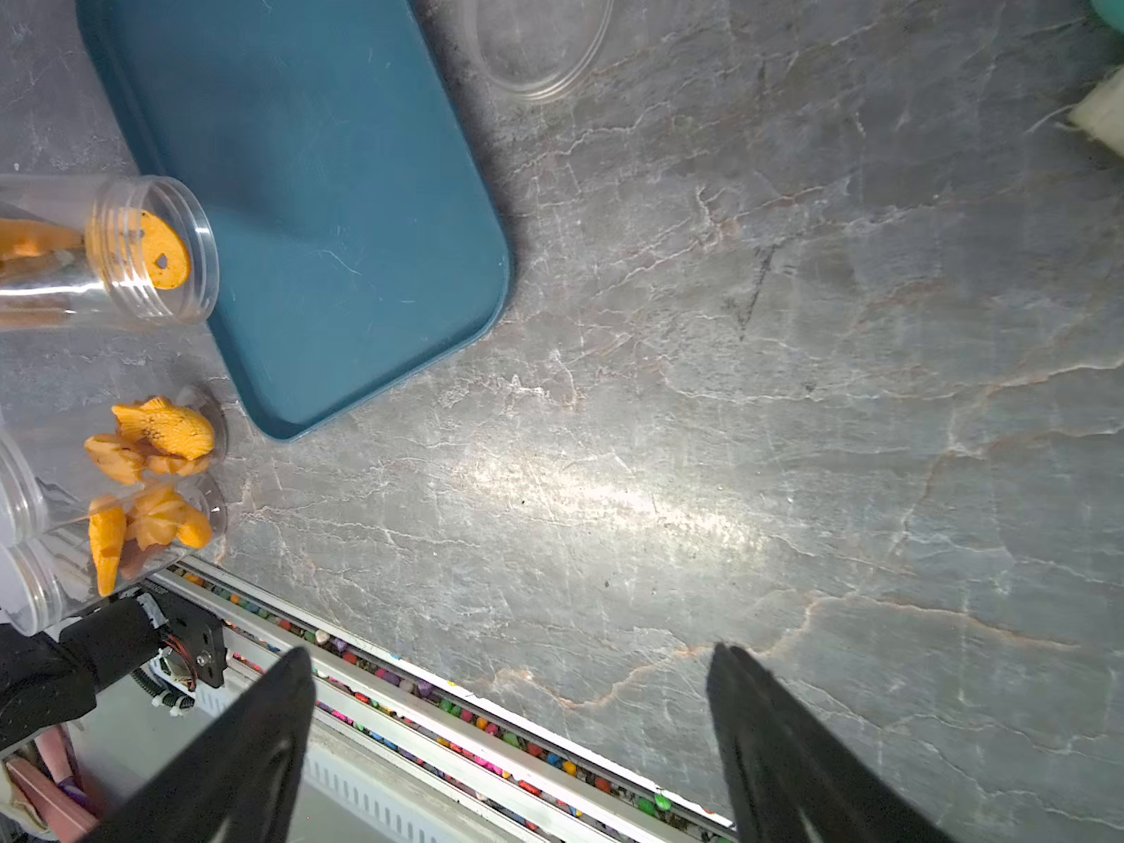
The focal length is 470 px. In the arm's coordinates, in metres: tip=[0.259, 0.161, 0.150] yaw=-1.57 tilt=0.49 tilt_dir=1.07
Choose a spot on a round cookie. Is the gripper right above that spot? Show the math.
Round cookie: pixel (164, 253)
Going straight down, the gripper lands at: (643, 458)
Gap right in the image ≈ -0.196 m
Gap up in the image ≈ 0.085 m
Image right, in the arm's axes = (cos(yaw), sin(yaw)) = (cos(-1.57), sin(-1.57)) = (0.001, -1.000)
Image up, in the arm's axes = (-sin(yaw), cos(yaw)) = (1.000, 0.001)
Move = gap right × image right + gap up × image up = -0.196 × (0.001, -1.000) + 0.085 × (1.000, 0.001) = (0.085, 0.196) m
Goal = tip + move = (0.259, 0.161) + (0.085, 0.196) = (0.344, 0.357) m
Distance to move = √(0.085² + 0.196²) = 0.214 m
Lined up (within 0.02 m)? 0.214 ≥ 0.02, so no
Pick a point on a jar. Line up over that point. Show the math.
Jar: pixel (52, 256)
Going straight down, the gripper lands at: (643, 458)
Gap right in the image ≈ -0.226 m
Gap up in the image ≈ 0.083 m
Image right, in the arm's axes = (cos(yaw), sin(yaw)) = (cos(-1.57), sin(-1.57)) = (0.001, -1.000)
Image up, in the arm's axes = (-sin(yaw), cos(yaw)) = (1.000, 0.001)
Move = gap right × image right + gap up × image up = -0.226 × (0.001, -1.000) + 0.083 × (1.000, 0.001) = (0.083, 0.226) m
Goal = tip + move = (0.259, 0.161) + (0.083, 0.226) = (0.342, 0.387) m
Distance to move = √(0.083² + 0.226²) = 0.241 m
Lined up to begin with (within 0.02 m)? 0.241 ≥ 0.02, so no
